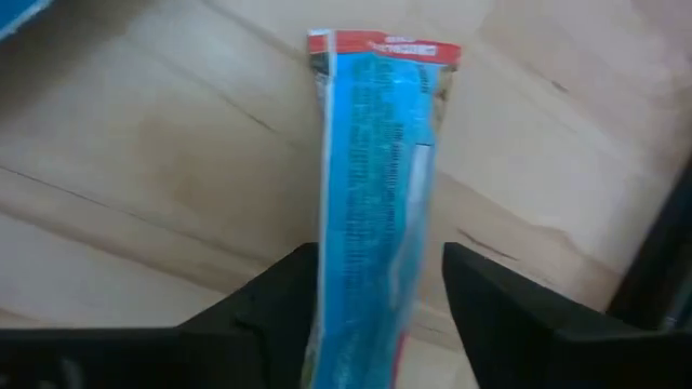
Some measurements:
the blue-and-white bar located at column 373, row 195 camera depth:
9 cm.
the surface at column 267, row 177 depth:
10 cm.
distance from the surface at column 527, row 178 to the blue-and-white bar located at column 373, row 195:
7 cm.
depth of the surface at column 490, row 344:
8 cm.
